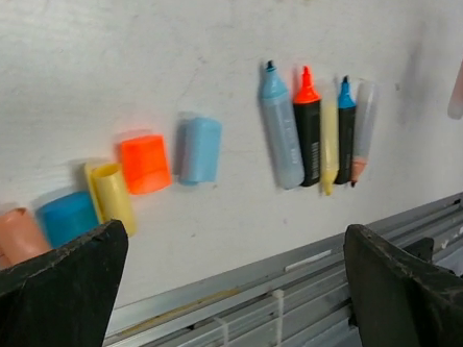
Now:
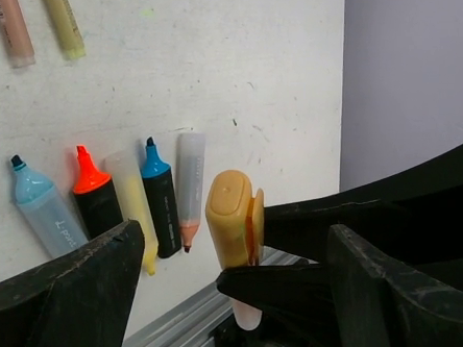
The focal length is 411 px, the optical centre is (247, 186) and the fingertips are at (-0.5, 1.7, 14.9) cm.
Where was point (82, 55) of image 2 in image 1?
out of view
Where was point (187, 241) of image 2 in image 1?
[354, 175]
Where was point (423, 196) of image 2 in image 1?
out of view
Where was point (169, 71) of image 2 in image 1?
[361, 28]
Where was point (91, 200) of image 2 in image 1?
[305, 111]
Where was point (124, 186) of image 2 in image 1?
[326, 108]
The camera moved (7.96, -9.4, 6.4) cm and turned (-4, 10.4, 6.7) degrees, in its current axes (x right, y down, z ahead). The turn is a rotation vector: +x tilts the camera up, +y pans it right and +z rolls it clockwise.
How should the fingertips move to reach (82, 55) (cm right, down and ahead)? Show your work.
Match in image 1: out of view, so can't triangulate
Depth by eye ≈ 25.2 cm
Right of the camera = (x - centre x) · depth / focal length = (82 - 247) · 25.2 / 411 = -10.1 cm
Down from the camera = (y - centre y) · depth / focal length = (55 - 186) · 25.2 / 411 = -8.0 cm
Offset = (right, down, depth) - fingertips = (-10.1, -8.0, 25.2) - (-0.5, 1.7, 14.9) = (-9.6, -9.7, 10.3) cm
Is that point where the fingertips would close? no
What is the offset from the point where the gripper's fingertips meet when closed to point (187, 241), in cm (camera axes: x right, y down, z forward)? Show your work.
Match in image 1: (354, 175)
Lens distortion: small
With the camera's turn undone = (354, 175) rotated by (4, -10.4, -6.7) degrees = (274, 139)
Parallax in y = 139 - 241 = -102 px
Pixels from centre = 139 - 186 = -47 px
Depth = (focal length · move down - pixels from centre · move ahead) / parallax = (411 · (-9.4) - (-47) · 6.4) / (-102) = (-3863.4 - (-300.8)) / (-102) = -3562.6 / (-102) = 34.9 cm
Right of the camera = (x - centre x) · depth / focal length = (187 - 247) · 34.9 / 411 = -5.1 cm
Down from the camera = (y - centre y) · depth / focal length = (241 - 186) · 34.9 / 411 = 4.7 cm
Offset = (right, down, depth) - fingertips = (-5.1, 4.7, 34.9) - (-0.5, 1.7, 14.9) = (-4.6, 3.0, 20.0) cm
Is that point where the fingertips would close? no
